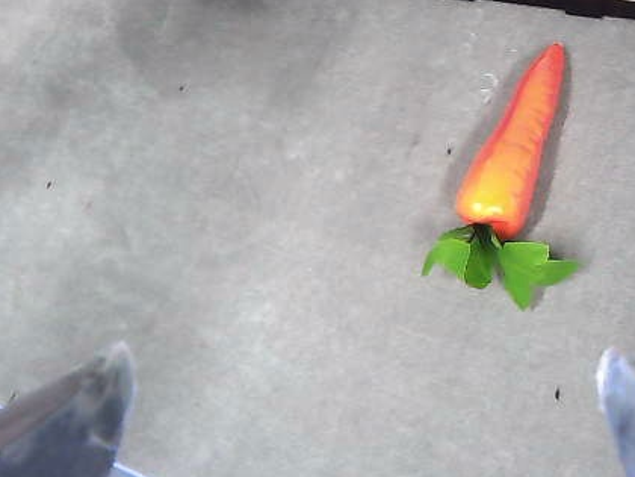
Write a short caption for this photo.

Gripper above a toy carrot

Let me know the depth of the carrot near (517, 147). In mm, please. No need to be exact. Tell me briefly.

390 millimetres.

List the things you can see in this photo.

A toy carrot, a grey surface, two gripper tips

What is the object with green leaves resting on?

It is resting on a flat grey surface.

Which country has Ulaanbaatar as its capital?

Mongolia

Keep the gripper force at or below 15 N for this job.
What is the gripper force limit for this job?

The gripper force limit is 15 N.

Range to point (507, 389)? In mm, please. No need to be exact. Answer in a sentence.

The camera is 372 millimetres from point (507, 389).

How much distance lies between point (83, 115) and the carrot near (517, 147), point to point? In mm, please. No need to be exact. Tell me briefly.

Straight line: 337 millimetres.

